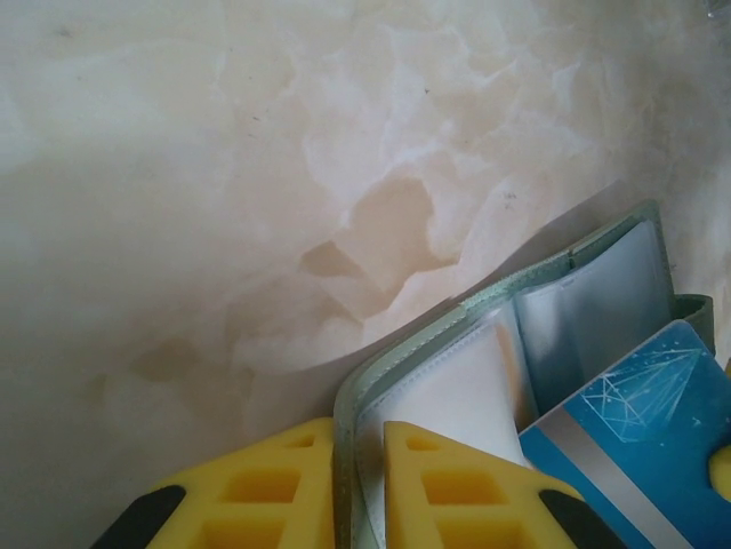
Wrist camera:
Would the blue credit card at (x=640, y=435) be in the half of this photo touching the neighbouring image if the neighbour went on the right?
yes
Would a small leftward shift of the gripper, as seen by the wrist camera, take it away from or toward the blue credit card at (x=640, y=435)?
away from
